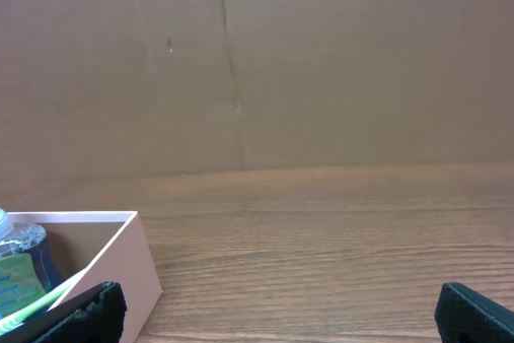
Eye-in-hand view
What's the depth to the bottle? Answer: 11.2 inches
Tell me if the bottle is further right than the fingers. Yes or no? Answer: No
